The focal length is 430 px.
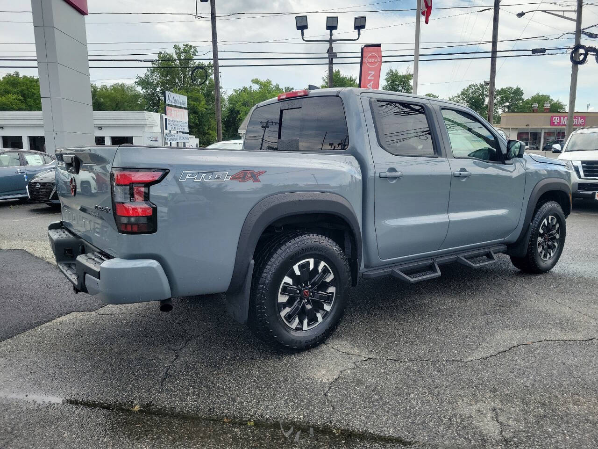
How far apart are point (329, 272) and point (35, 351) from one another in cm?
230

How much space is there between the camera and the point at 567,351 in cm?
328

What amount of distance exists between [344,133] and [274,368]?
191cm

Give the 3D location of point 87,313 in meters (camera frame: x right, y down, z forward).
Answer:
(-1.99, 0.83, 4.07)

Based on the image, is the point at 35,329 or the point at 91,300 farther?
the point at 91,300

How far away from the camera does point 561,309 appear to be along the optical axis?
13.7 feet

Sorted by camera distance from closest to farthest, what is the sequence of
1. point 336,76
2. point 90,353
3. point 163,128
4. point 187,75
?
point 90,353, point 163,128, point 187,75, point 336,76

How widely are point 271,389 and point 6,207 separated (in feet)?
39.0

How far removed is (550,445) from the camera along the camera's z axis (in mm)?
2215

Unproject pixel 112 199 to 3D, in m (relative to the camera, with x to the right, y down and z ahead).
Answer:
(-1.09, -0.15, 2.54)

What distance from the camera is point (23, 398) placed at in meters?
2.64

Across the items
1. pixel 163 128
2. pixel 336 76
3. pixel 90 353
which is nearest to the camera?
pixel 90 353

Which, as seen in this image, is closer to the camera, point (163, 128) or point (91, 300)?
point (91, 300)

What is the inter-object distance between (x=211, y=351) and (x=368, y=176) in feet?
5.95

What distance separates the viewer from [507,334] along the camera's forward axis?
358 cm

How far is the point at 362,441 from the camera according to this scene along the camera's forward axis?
7.39 feet

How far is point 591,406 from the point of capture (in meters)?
2.55

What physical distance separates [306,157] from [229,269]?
3.21ft

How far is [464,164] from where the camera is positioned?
416 cm

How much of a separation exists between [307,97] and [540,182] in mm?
2929

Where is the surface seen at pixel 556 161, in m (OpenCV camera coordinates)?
(3.18, -0.78, 5.36)

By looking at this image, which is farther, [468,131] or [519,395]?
[468,131]

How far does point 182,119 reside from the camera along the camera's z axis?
20.7 meters
